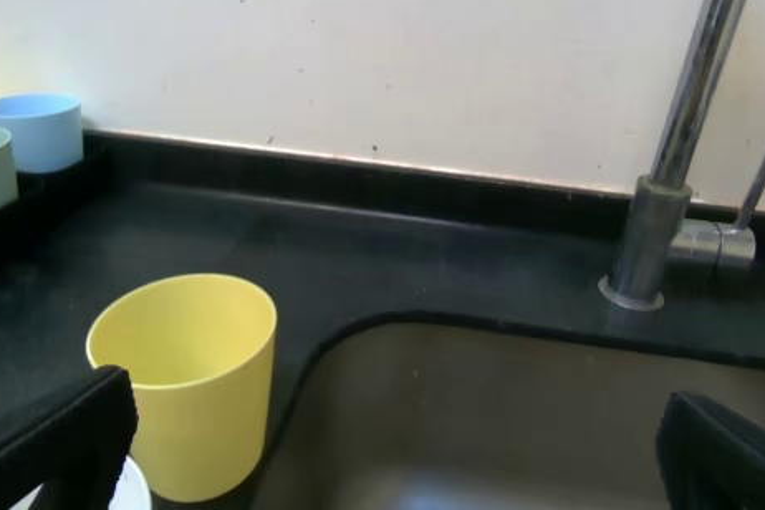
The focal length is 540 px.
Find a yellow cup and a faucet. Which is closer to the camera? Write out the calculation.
Yellow cup: pixel (184, 330), depth ≈ 27.2 cm
Faucet: pixel (666, 237), depth ≈ 38.3 cm
Compare the depths: 27.2 < 38.3
Answer: yellow cup
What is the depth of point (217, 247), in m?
0.451
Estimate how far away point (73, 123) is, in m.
0.479
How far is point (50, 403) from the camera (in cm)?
8.0
